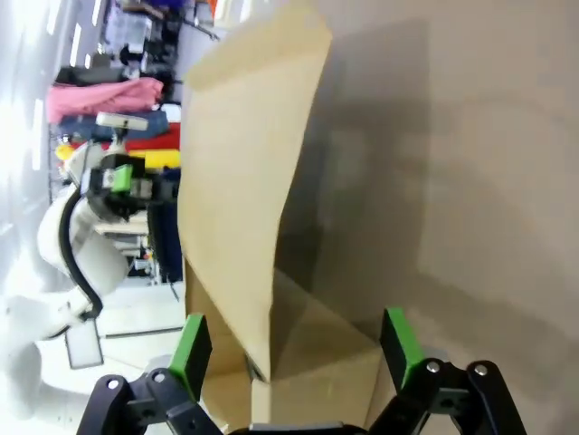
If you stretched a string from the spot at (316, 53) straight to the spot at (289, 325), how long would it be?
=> 17.3 cm
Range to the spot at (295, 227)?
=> 30.3 cm
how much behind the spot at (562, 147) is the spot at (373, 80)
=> 9.9 cm
